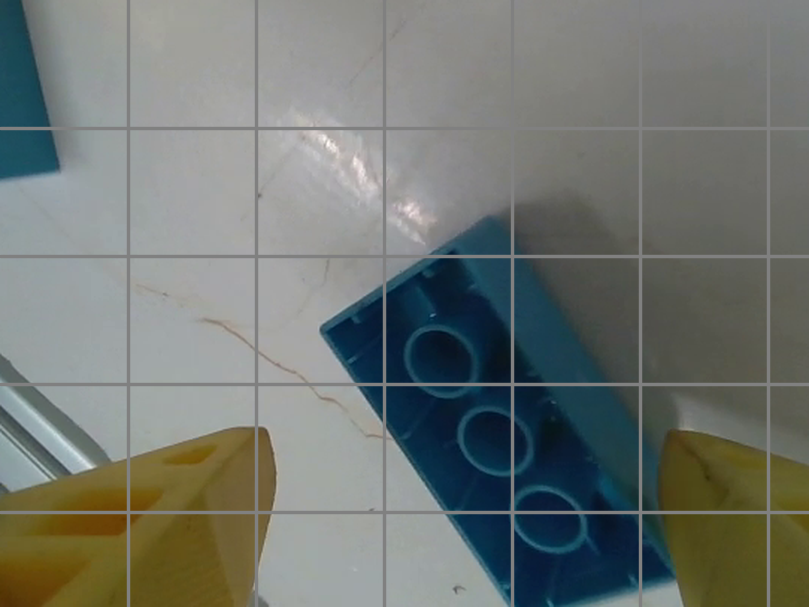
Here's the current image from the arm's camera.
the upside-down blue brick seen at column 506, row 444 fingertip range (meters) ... 0.009
